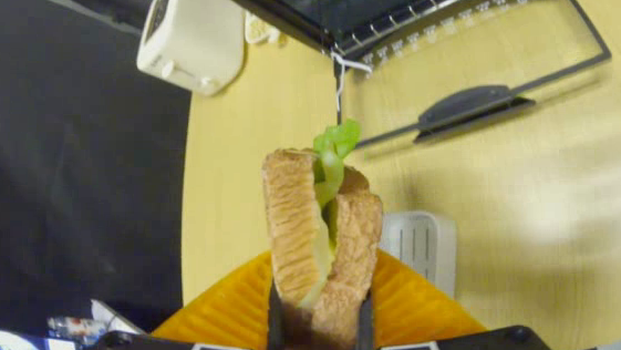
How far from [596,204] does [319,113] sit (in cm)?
32.0

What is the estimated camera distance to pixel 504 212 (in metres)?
0.255

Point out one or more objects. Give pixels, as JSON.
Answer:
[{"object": "sandwich", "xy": [320, 249]}]

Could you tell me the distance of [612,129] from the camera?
0.647 feet

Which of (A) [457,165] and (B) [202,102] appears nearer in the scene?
(A) [457,165]

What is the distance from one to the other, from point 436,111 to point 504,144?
6.8cm

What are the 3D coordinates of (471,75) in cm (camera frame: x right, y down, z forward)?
(14.8, -9.9, 29.2)

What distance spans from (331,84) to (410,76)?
0.362 ft

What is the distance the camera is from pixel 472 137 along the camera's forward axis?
28.7 centimetres

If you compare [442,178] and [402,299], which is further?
[442,178]

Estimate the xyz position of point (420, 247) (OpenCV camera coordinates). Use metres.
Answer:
(0.084, 0.068, 0.267)

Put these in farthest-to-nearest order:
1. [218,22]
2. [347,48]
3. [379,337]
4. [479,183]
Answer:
[218,22], [347,48], [479,183], [379,337]

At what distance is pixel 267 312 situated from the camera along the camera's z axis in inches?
4.02

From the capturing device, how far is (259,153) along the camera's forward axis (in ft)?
1.597

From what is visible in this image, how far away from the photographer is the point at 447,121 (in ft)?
0.918

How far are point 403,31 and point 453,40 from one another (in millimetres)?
58

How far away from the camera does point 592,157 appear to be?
8.22 inches

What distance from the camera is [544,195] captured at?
23.4cm
